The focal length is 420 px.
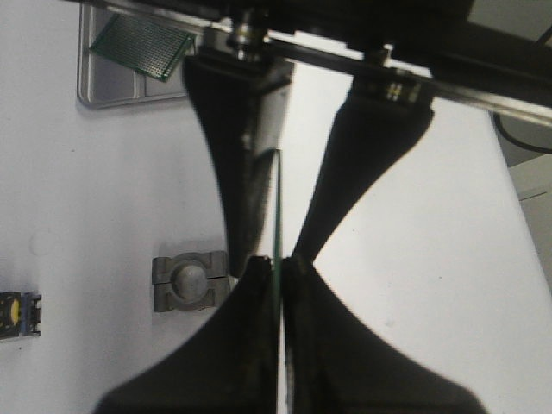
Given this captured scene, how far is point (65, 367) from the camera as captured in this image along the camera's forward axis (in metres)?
0.294

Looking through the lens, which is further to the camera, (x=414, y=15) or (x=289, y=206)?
(x=289, y=206)

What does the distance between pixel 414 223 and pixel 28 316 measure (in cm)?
27.7

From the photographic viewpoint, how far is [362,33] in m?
0.112

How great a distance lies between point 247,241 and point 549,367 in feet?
0.808

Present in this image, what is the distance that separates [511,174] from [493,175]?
1.6 cm

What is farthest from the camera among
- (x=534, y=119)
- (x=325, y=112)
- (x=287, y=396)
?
(x=325, y=112)

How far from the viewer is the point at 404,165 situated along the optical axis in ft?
1.064

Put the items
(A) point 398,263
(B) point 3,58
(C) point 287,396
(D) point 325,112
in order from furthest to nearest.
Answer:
(B) point 3,58, (D) point 325,112, (A) point 398,263, (C) point 287,396

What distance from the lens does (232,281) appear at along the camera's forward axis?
303mm

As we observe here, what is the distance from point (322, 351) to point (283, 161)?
266 mm

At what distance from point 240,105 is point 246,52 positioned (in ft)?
0.048

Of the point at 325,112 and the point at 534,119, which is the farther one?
the point at 325,112

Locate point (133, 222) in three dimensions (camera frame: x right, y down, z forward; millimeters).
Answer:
(-110, 27, 324)

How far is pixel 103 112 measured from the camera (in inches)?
14.05

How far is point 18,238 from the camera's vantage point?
32.6 cm

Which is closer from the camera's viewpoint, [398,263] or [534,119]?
[534,119]

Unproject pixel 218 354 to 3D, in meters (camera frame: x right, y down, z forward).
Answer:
(-0.010, 0.028, 0.071)

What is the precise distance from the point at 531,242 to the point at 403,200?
0.301ft

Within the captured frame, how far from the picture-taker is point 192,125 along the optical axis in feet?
1.143

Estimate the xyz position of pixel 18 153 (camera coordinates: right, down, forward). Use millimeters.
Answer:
(-212, -29, 351)

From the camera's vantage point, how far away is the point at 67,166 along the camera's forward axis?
34.4cm

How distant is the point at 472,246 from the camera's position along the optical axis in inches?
11.86
